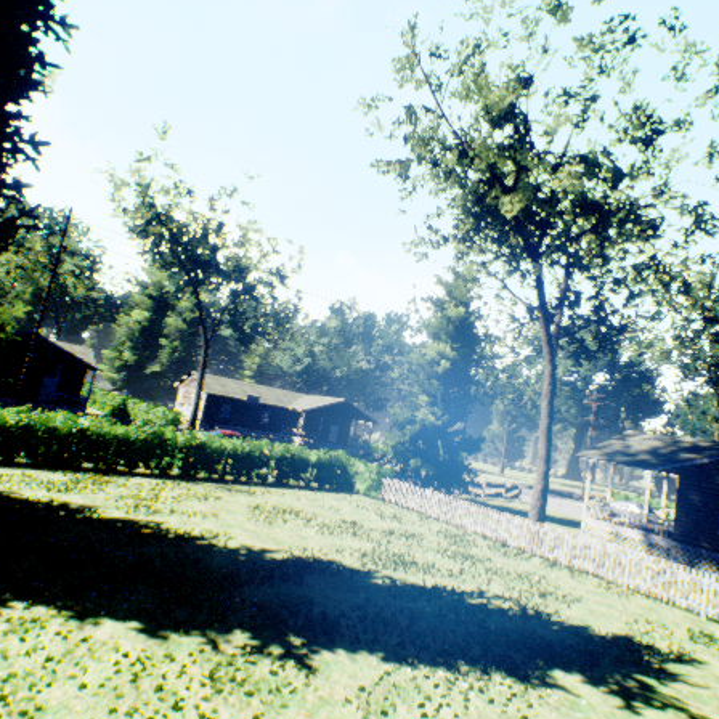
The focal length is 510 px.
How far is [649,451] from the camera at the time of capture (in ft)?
90.8

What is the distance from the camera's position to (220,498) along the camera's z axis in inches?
857

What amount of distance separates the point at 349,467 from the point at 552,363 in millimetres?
15223

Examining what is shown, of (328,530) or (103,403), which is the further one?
(103,403)

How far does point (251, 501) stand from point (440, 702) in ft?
51.5

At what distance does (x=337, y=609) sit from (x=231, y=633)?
8.82ft

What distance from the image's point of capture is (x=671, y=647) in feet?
39.0

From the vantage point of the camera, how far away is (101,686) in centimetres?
717

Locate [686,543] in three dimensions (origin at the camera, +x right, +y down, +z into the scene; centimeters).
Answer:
(1612, 909, 2361)

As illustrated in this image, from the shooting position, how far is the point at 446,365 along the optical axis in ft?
111

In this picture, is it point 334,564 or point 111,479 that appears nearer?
point 334,564

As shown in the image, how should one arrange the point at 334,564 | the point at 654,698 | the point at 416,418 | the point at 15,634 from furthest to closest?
the point at 416,418 → the point at 334,564 → the point at 654,698 → the point at 15,634

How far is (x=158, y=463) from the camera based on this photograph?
25.2 m

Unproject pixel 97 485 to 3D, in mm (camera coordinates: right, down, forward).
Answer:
(-9781, 4812, 20506)

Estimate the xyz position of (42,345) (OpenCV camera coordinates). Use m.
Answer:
(-25.37, -1.01, 44.60)

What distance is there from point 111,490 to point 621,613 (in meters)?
17.9

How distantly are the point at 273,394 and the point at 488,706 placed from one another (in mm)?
61108

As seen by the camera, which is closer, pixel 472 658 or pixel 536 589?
pixel 472 658

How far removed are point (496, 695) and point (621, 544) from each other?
21.9 meters

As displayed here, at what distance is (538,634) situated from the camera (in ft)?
37.6

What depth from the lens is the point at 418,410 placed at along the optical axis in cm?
3573

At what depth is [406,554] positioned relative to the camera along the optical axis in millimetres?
17232

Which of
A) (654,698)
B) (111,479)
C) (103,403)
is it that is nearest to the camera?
(654,698)
